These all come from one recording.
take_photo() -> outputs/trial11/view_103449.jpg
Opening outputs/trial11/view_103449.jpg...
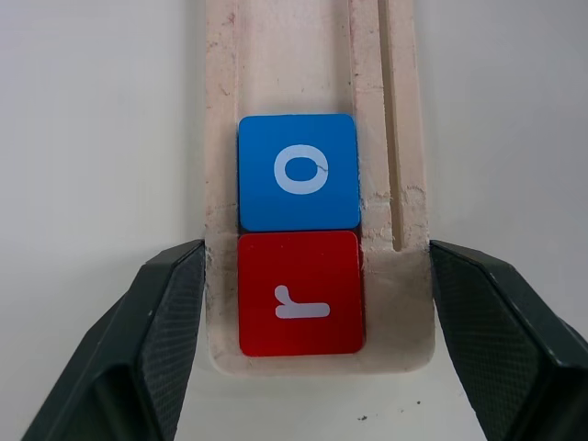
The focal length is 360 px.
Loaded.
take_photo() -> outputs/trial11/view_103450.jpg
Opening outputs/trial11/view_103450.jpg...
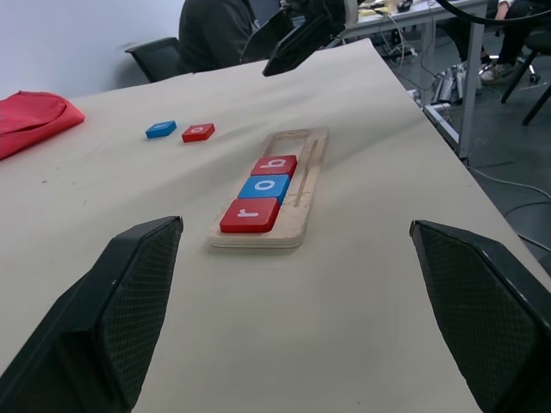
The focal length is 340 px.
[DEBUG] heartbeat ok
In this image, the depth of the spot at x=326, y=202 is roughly 22 centimetres.
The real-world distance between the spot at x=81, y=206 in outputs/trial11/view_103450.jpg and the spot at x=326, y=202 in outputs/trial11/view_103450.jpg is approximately 21 centimetres.
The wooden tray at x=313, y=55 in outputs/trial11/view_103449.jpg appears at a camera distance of 11 centimetres.
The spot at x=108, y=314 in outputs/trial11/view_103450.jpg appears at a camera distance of 6 centimetres.
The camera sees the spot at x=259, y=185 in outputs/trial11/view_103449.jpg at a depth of 10 centimetres.
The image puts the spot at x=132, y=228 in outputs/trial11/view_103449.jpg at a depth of 11 centimetres.
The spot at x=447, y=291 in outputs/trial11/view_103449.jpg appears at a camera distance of 9 centimetres.
